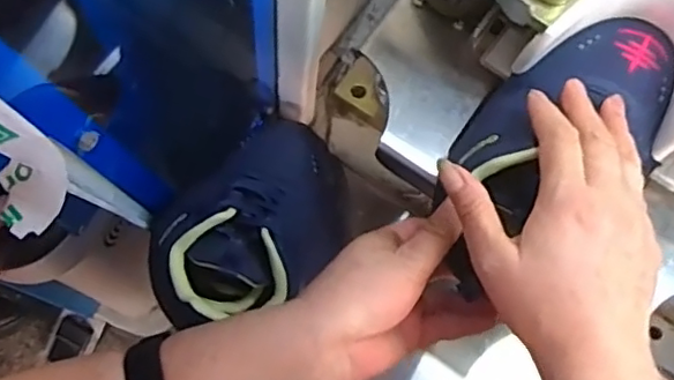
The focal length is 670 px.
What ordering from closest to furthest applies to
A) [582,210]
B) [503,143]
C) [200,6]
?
[582,210] → [503,143] → [200,6]

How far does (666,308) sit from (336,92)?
14.70 inches

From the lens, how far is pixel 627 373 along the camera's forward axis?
328mm

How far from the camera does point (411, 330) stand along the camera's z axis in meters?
0.42

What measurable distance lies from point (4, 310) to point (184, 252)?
1060 millimetres

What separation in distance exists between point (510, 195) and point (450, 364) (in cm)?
44.7

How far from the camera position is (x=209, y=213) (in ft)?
1.47

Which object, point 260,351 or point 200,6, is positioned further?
point 200,6

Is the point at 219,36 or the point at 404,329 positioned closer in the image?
the point at 404,329

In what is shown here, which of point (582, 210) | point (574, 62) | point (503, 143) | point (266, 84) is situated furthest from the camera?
point (266, 84)

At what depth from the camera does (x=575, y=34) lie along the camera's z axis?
463 millimetres

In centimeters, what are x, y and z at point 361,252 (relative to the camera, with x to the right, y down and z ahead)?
(1.4, 3.7, 39.0)

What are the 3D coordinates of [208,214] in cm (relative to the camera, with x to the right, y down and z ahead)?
(-8.8, 1.7, 44.7)

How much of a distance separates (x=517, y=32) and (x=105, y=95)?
0.33 metres

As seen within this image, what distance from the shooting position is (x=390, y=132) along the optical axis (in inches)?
18.65

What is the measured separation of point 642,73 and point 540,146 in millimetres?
115

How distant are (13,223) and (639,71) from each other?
1.251ft

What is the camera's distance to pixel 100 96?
0.55 metres

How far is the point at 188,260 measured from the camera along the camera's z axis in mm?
452

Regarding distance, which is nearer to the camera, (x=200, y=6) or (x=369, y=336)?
(x=369, y=336)

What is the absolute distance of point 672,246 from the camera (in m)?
0.47

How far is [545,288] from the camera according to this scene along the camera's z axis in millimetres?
339

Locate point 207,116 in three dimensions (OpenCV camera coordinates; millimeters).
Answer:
(-115, -65, 581)
